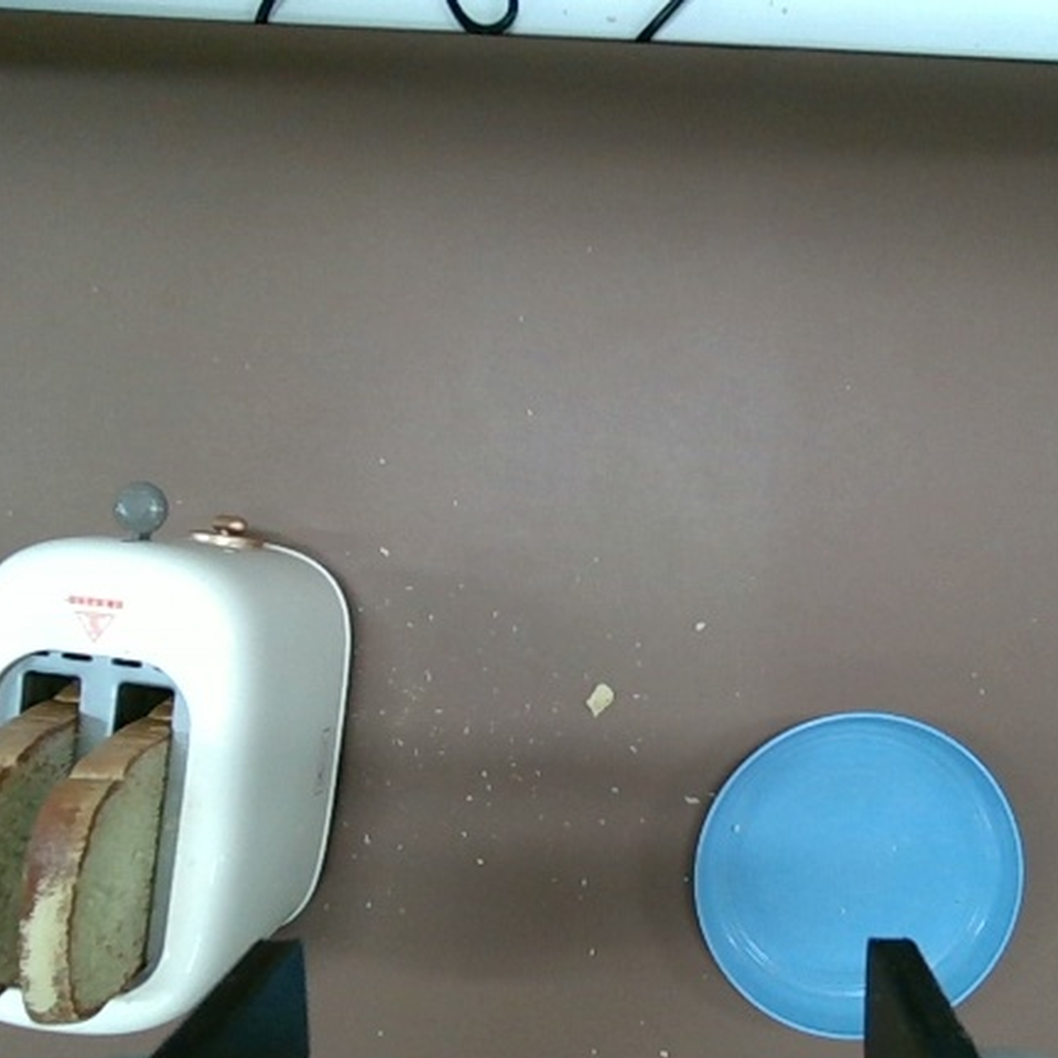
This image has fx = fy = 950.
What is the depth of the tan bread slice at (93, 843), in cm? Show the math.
Actual size ≈ 10.4 cm
Opposite edges: (73, 1018), (106, 743)
Apparent size = √((106 - 73)² + (1018 - 743)²) = 277 px
Distance = focal length × actual size / apparent size = 950 × 10.4 / 277 = 35.7 cm
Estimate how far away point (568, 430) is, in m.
0.576
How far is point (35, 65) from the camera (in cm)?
55.8
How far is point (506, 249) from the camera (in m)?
0.570
